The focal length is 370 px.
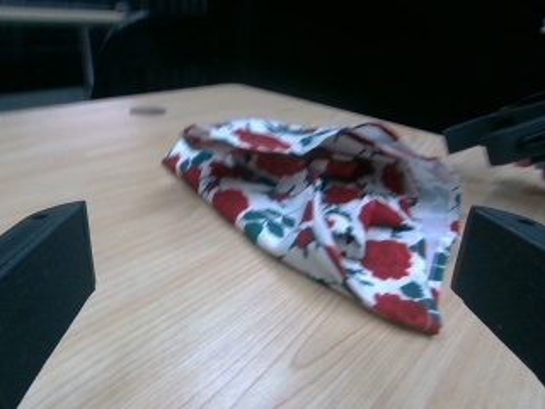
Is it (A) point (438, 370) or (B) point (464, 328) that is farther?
(B) point (464, 328)

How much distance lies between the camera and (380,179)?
0.949 feet

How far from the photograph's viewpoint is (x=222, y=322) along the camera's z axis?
0.175 meters

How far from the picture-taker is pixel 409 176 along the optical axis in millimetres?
282

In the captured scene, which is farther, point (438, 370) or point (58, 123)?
point (58, 123)

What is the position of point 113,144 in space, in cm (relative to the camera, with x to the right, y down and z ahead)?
(-16.6, -6.3, 37.1)

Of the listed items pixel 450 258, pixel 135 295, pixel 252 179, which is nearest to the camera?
pixel 135 295

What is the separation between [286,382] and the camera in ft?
0.494

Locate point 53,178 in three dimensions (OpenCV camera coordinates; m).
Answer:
(-0.180, -0.022, 0.288)

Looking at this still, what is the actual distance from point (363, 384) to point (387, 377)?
0.040 ft

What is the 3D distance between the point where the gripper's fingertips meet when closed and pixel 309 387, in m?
0.077

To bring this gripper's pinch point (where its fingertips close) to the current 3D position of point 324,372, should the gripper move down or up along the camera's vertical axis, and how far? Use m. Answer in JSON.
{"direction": "down", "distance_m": 0.063}

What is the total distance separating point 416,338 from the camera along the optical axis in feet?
0.595

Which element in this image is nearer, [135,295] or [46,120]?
[135,295]

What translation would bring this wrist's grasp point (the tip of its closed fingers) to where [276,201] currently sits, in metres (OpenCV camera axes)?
(0.003, -0.009, 0.148)

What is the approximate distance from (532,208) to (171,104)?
1.469 ft

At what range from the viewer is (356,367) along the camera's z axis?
0.162 meters

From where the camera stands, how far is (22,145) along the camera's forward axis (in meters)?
0.344

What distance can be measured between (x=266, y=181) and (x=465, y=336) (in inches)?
6.04

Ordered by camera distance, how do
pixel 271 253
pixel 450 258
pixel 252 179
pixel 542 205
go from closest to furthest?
pixel 271 253 < pixel 450 258 < pixel 252 179 < pixel 542 205

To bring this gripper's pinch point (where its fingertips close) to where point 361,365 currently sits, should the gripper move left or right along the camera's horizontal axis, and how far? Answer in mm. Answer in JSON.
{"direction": "right", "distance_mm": 39}

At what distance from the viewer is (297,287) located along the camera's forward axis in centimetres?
20.4

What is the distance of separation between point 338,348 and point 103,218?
0.172 metres

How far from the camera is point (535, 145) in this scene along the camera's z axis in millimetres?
261

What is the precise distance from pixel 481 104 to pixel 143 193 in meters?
0.541

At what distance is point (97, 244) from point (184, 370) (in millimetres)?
107

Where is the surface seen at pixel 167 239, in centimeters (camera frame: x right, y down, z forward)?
(-6.7, 2.2, 23.0)
